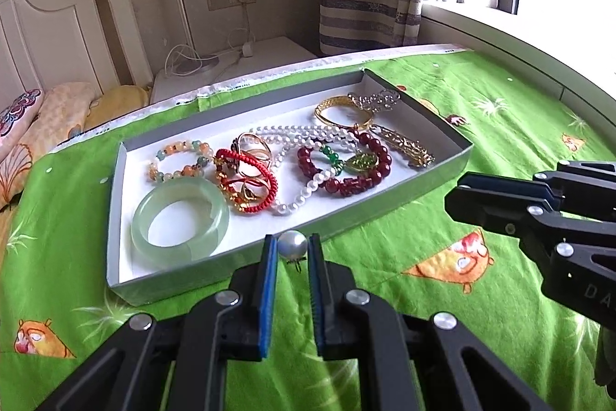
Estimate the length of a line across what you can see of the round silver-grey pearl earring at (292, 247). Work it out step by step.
Physical size: about 1.5 cm
Endpoints: (292, 230), (292, 261)
Size in pixels = 261 - 230 = 31 px
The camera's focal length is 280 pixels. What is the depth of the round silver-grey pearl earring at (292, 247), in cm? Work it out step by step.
Distance = focal length * physical size / size in pixels = 280 * 1.5 / 31 = 13.5 cm
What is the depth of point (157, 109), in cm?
35.8
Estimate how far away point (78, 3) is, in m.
0.610
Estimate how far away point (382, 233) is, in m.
0.192
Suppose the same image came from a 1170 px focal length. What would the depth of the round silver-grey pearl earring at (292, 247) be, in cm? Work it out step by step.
Distance = focal length * physical size / size in pixels = 1170 * 1.5 / 31 = 56.6 cm
